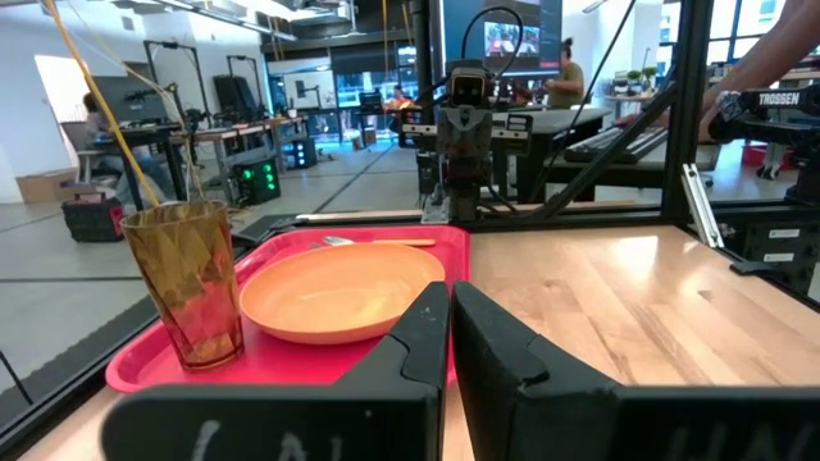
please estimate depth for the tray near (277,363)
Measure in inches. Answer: 16.2 in.
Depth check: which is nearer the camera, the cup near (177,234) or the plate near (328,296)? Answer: The cup.
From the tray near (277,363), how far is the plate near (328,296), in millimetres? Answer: 135 mm.
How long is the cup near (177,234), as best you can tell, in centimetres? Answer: 16.7 cm.
